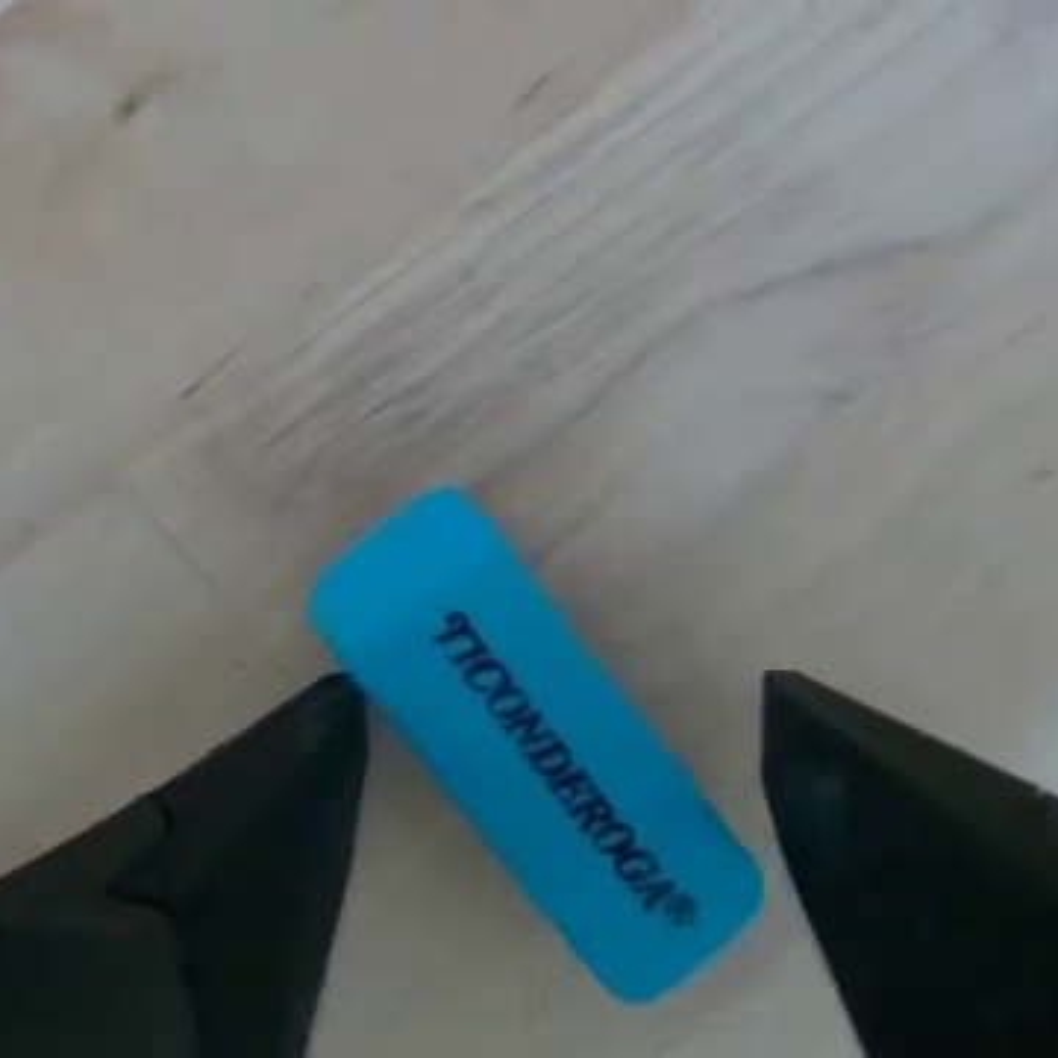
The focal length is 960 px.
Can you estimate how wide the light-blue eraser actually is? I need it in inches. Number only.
0.7
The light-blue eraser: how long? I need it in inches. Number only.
2.1
